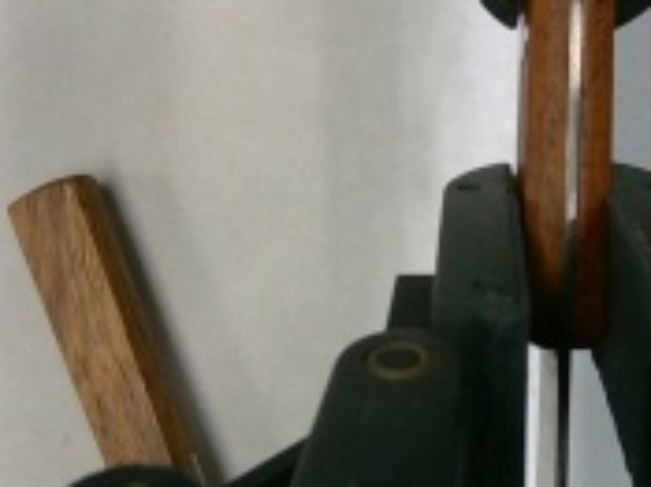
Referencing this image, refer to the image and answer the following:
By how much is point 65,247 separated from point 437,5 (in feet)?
0.276

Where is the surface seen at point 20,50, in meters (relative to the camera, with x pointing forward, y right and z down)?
(0.176, -0.060, -0.040)

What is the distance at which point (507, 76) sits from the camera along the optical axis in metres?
0.155

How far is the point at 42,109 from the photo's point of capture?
6.86 inches

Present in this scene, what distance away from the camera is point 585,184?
0.082m

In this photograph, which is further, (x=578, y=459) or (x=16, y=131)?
(x=16, y=131)

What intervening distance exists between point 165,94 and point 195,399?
0.060 m

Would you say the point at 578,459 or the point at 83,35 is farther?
the point at 83,35

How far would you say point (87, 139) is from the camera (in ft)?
0.565

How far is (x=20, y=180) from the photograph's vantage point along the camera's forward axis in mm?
175

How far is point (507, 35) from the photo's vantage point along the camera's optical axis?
15.5 centimetres

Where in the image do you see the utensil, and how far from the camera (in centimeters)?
(597,83), 8.2 centimeters

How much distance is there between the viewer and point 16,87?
0.176m

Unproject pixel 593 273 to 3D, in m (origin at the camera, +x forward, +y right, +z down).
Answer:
(0.084, 0.029, 0.003)

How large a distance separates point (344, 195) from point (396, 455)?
4.19 inches

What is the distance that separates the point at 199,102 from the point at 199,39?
0.013 metres

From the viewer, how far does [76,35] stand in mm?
174
